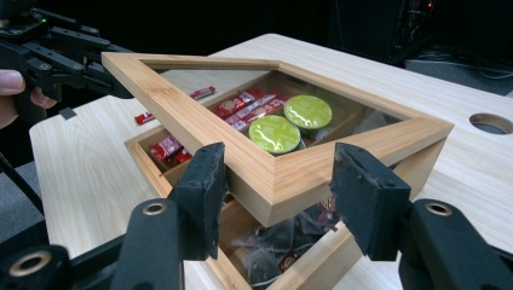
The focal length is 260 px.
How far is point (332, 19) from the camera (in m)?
1.73
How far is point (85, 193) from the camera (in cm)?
33.4
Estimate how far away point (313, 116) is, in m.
0.28
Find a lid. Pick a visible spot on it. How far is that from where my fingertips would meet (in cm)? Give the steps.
Where the fingertips would meet: at (276, 165), depth ≈ 11.2 cm
Lid: at (309, 112), depth ≈ 28.8 cm
Ahead = object depth − fingertip depth = 28.8 − 11.2 = 17.6 cm
Right of the fingertips ≈ 5.0 cm
Down from the fingertips ≈ -4.4 cm
Distance = √(ahead² + right² + down²) = √(17.6² + 5.0² + (-4.4)²) = 18.8 cm
